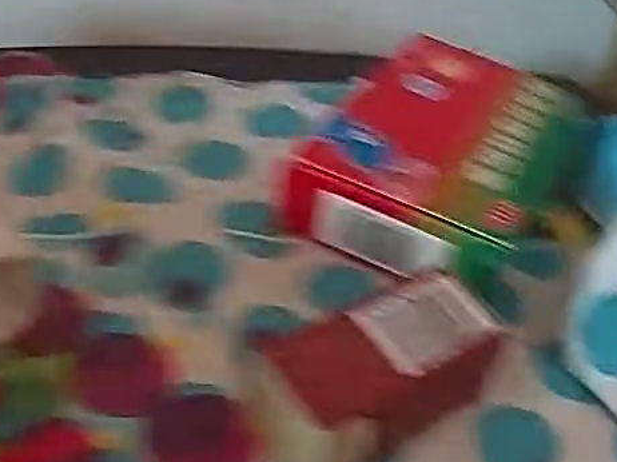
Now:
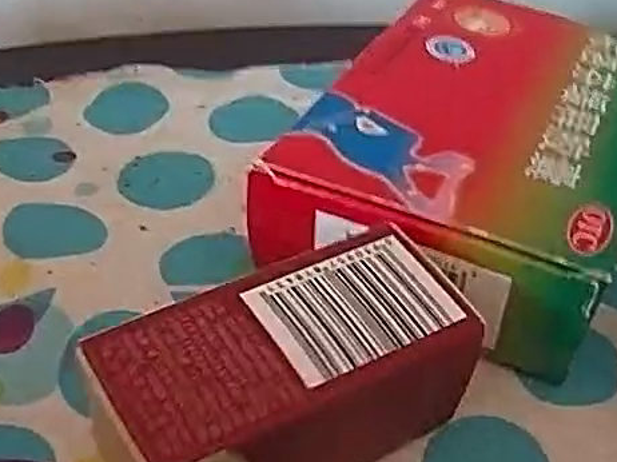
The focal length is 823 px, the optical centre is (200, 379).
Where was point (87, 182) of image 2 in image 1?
[157, 156]
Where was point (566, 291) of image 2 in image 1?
[489, 256]
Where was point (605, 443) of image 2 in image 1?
[507, 355]
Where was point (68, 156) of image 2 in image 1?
[141, 136]
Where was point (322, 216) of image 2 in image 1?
[328, 194]
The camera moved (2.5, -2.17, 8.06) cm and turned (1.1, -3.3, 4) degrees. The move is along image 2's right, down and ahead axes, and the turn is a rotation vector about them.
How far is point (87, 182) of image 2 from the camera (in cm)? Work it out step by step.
Match in image 1: (157, 156)
Lens distortion: small
With the camera's turn undone = (157, 156) rotated by (-1.1, 3.3, -4) degrees = (190, 175)
Shift in x = 190 − 87 = 103 px
Pixels from centre = 190 − 200 = -10 px
Depth = (focal length × move right − pixels from centre × move ahead) / shift = (823 × 2.5 − (-10) × 8.06) / 103 = (2057.5 − (-80.6)) / 103 = 2138.1 / 103 = 20.8 cm
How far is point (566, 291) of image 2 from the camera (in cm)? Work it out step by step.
Match in image 1: (489, 256)
Lens distortion: too large to triangulate
Depth by eye ≈ 13.7 cm
